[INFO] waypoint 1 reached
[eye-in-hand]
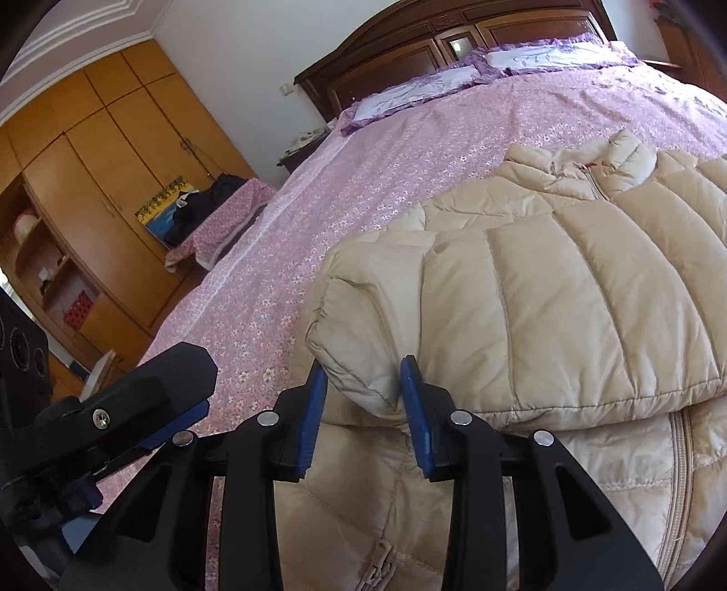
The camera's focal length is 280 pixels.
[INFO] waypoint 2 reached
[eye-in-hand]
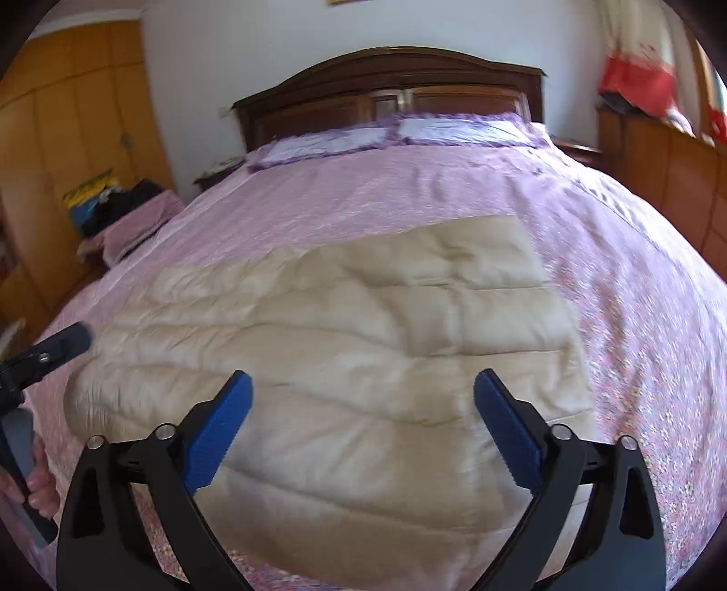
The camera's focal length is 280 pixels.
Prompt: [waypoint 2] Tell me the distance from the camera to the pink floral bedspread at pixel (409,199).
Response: 51.6 centimeters

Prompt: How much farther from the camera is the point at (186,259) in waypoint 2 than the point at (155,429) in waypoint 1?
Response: 41.9 centimeters

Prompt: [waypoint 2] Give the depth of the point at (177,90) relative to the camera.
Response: 143.2 centimeters

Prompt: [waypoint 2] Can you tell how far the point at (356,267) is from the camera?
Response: 20.5 centimeters

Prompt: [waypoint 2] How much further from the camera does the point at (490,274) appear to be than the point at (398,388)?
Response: 4.7 centimeters

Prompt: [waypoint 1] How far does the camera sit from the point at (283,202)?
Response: 73.8 centimeters

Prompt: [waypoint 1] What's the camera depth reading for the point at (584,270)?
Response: 9.4 centimeters

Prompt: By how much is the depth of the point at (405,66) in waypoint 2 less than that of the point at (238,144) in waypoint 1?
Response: 73.8 centimeters

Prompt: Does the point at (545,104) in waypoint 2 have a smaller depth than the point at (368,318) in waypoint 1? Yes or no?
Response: no

